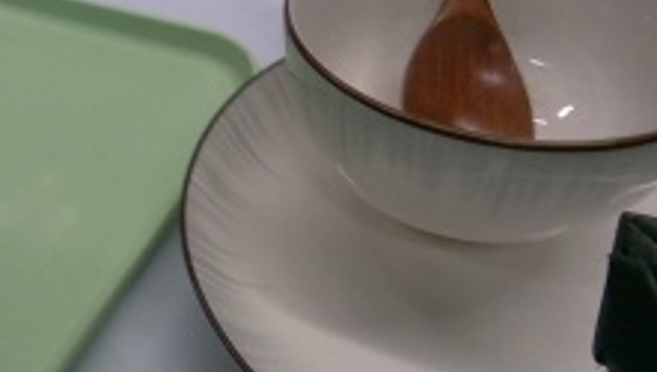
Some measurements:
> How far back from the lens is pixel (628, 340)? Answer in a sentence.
The camera sees pixel (628, 340) at a depth of 88 millimeters.
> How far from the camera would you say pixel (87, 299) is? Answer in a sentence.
In this image, the depth of pixel (87, 299) is roughly 189 millimeters.
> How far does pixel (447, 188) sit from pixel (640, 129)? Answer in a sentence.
The direct distance between pixel (640, 129) and pixel (447, 188) works out to 81 millimeters.
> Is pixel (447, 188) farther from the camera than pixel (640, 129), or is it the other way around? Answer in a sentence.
Between pixel (447, 188) and pixel (640, 129), the one lying at greater depth is pixel (640, 129).
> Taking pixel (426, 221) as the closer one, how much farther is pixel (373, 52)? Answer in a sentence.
Seen from the camera, pixel (373, 52) lies further off than pixel (426, 221) by about 57 millimeters.
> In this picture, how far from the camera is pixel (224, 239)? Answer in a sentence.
From the look of it, pixel (224, 239) is 189 millimeters from the camera.
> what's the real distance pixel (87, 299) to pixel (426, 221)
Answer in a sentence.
The vector from pixel (87, 299) to pixel (426, 221) has a length of 103 millimeters.
